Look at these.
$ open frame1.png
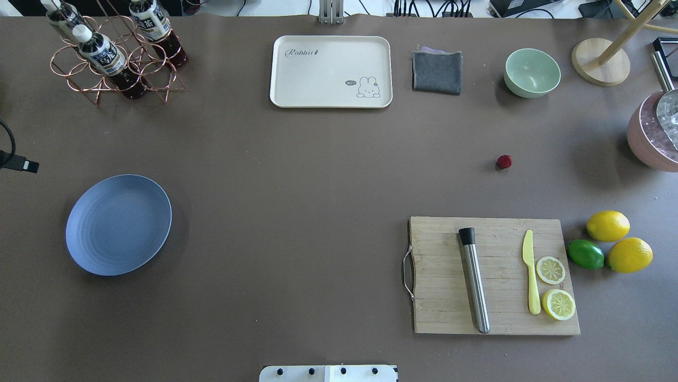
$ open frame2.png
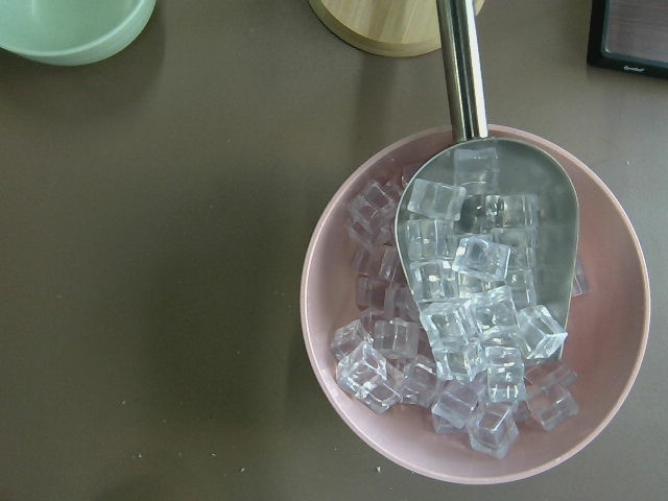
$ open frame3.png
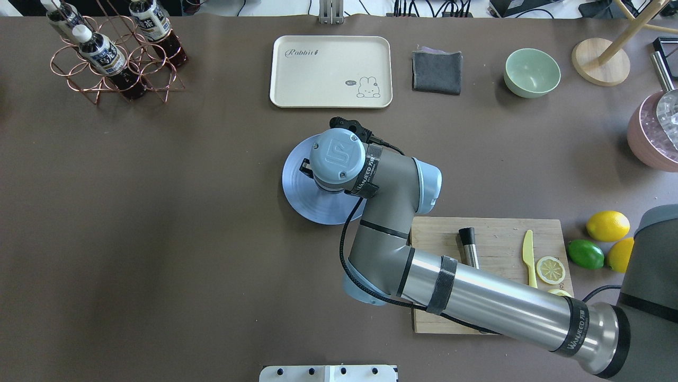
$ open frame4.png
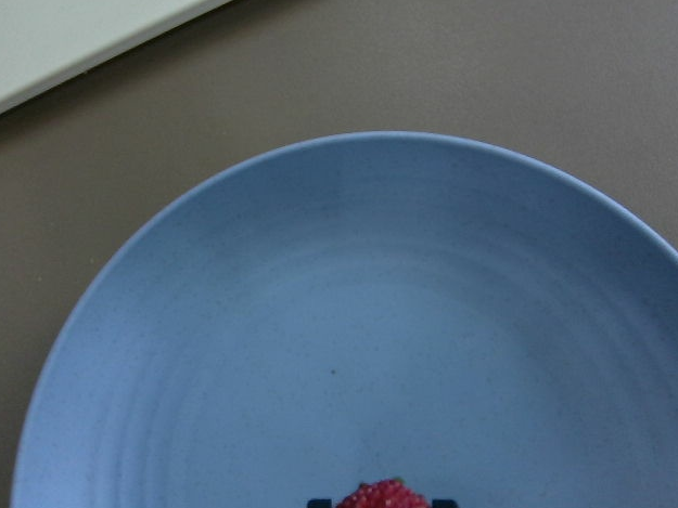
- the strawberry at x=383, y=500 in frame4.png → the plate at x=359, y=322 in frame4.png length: 5.9 centimetres
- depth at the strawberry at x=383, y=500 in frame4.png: 13.9 centimetres
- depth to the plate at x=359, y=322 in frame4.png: 17.7 centimetres
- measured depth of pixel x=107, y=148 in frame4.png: 20.8 centimetres
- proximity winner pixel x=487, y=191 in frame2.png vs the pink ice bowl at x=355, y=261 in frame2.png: pixel x=487, y=191 in frame2.png
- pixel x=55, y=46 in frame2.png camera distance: 34.7 centimetres
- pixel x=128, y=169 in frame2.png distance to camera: 35.6 centimetres
